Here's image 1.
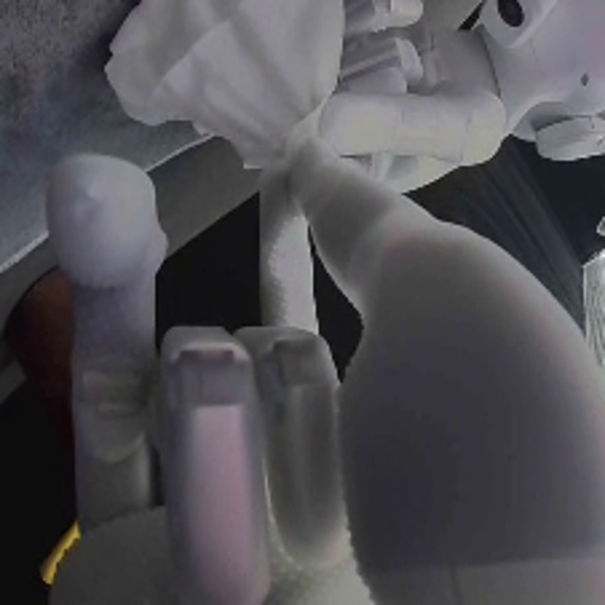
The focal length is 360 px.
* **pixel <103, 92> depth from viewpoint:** 15 cm
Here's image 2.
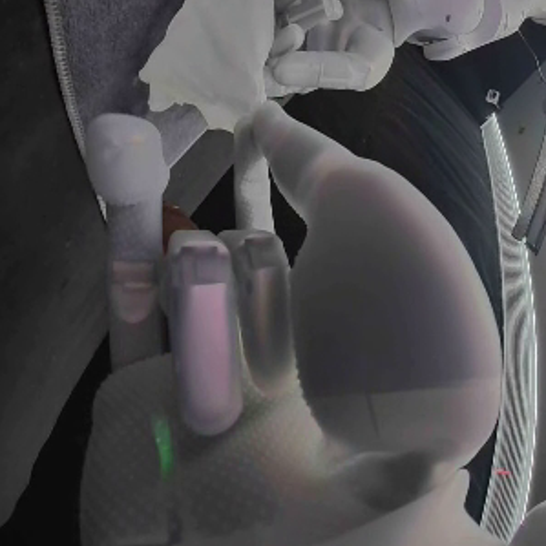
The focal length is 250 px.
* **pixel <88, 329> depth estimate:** 27 cm
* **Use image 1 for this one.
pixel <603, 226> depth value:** 200 cm
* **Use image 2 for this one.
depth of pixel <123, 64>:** 11 cm
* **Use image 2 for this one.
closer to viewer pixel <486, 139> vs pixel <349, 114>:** Pixel <349, 114>
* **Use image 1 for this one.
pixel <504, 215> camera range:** 174 cm
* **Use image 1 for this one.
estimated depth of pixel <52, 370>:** 21 cm
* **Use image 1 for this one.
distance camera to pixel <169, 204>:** 31 cm
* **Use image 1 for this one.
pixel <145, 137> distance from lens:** 20 cm
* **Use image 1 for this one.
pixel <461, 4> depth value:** 46 cm
